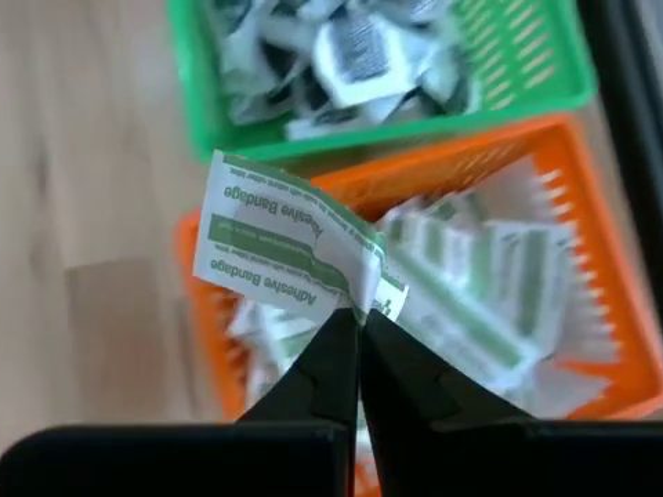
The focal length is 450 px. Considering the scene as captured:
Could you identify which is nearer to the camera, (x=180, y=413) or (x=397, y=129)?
(x=397, y=129)

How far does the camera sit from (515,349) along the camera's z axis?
15.2 cm

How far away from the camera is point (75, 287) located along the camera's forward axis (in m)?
0.190

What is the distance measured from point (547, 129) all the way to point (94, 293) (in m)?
0.196

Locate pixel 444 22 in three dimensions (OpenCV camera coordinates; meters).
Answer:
(0.052, -0.105, 0.207)

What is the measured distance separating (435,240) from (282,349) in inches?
2.78

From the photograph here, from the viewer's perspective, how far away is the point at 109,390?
0.613 ft

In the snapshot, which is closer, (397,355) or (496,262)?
(397,355)

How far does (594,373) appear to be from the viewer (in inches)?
7.09

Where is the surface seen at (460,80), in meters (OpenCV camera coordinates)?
(0.060, -0.079, 0.210)

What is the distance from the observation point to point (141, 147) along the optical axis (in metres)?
0.201

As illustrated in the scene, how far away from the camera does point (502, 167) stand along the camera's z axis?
197mm

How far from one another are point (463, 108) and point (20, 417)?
238 mm

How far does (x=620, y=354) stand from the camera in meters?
0.172

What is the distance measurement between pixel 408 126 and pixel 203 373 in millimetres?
133

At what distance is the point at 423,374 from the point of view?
0.071 m

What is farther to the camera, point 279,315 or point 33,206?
point 33,206

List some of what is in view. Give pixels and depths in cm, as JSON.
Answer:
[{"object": "orange basket", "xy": [604, 297], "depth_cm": 17.3}]
